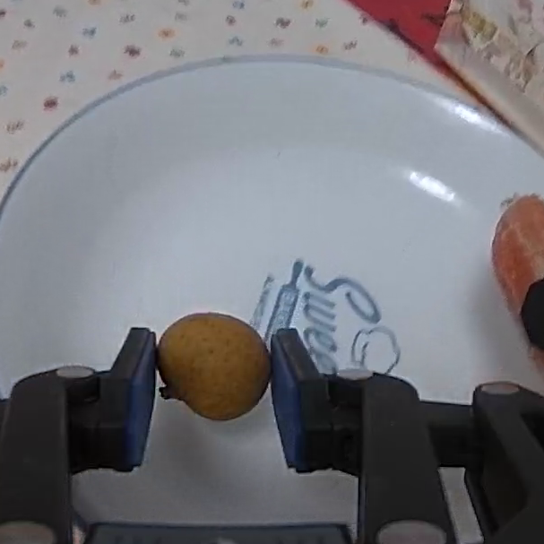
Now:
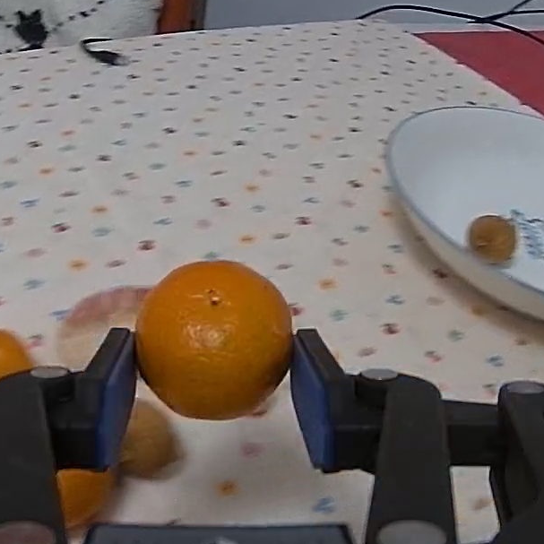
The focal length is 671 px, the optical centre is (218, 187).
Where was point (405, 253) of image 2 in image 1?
hidden
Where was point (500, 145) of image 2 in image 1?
[286, 128]
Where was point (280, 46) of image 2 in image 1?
out of view
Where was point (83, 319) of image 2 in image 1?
out of view
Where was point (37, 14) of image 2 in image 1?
out of view
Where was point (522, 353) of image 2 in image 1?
out of view
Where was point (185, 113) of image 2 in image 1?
out of view
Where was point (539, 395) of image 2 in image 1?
on the gripper
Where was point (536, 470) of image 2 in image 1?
on the gripper
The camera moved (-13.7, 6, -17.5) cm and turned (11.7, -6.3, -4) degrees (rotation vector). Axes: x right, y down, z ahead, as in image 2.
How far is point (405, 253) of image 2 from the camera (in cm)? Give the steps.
Match in image 1: hidden, so can't triangulate
Depth ≈ 35.1 cm
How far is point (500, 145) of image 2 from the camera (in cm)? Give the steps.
Match in image 1: (286, 128)
Lens distortion: too large to triangulate
Depth ≈ 42.1 cm
